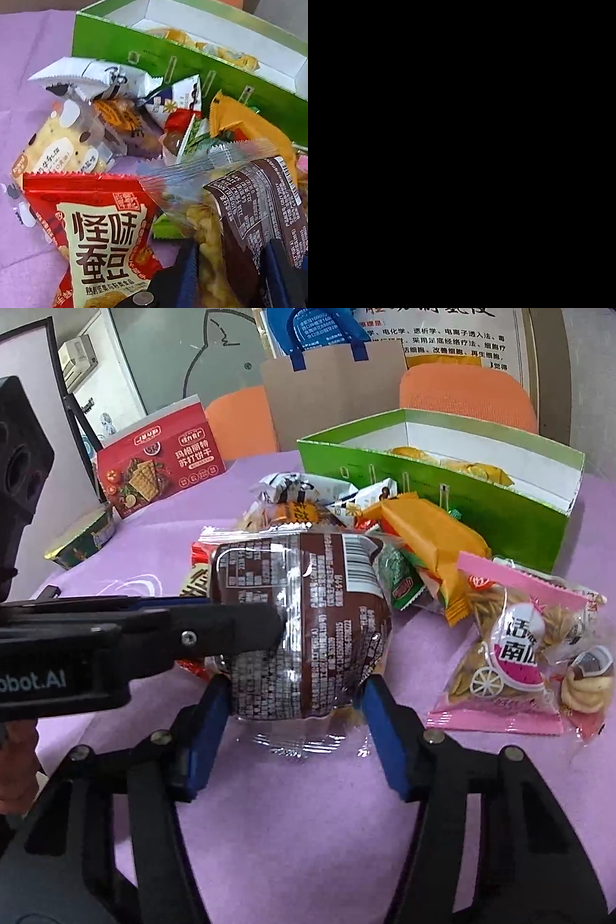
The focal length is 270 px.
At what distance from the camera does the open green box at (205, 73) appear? The open green box at (205, 73) lies at roughly 234 millimeters from the camera.
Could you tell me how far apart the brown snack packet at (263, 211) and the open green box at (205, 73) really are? The distance of the brown snack packet at (263, 211) from the open green box at (205, 73) is about 155 millimeters.
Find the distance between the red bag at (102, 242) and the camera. The red bag at (102, 242) sits 127 millimeters from the camera.
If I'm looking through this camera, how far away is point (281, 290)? Relative to the camera, point (281, 290) sits at a depth of 74 millimeters.
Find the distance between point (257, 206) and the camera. In camera coordinates, point (257, 206) has a depth of 114 millimeters.
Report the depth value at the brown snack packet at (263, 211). From the lens, the brown snack packet at (263, 211) is about 114 millimeters away.
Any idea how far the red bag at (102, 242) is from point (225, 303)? From the red bag at (102, 242) to point (225, 303) it is 64 millimeters.
